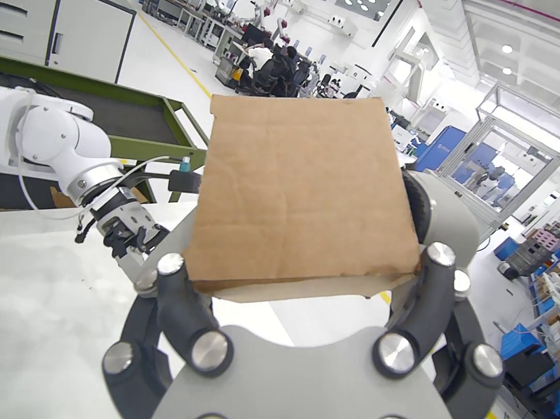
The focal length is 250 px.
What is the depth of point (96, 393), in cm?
35.7
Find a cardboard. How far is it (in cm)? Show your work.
Pixel: (303, 209)
Edge pixels: (199, 198), (407, 202)
Span in pixels = sqrt((407 - 199)**2 + (202 - 198)**2) = 208 px
Physical span ~ 7.5 cm
Depth = focal length * physical span / span in pixels = 250 * 7.5 / 208 = 9.0 cm
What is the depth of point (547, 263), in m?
4.252
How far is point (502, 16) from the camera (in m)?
4.370
